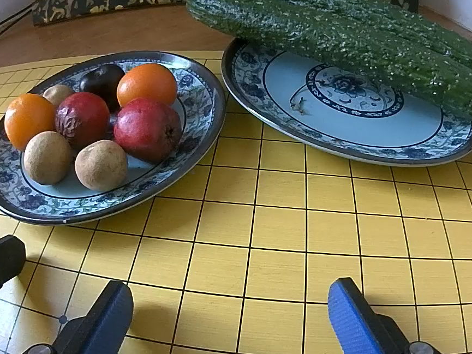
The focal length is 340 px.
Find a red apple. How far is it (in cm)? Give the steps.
Pixel: (147, 129)
Edges: (137, 157), (158, 101)
Span in pixels = sqrt((158 - 137)^2 + (157 - 101)^2) = 60 px
Real span ≈ 2.7 cm
Distance from the camera = focal length * real span / span in pixels = 340 * 2.7 / 60 = 15.3 cm
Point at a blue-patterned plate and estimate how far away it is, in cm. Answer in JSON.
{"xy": [326, 107], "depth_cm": 18.5}
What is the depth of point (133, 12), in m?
0.329
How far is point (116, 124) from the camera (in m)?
0.147
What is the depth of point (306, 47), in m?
0.180
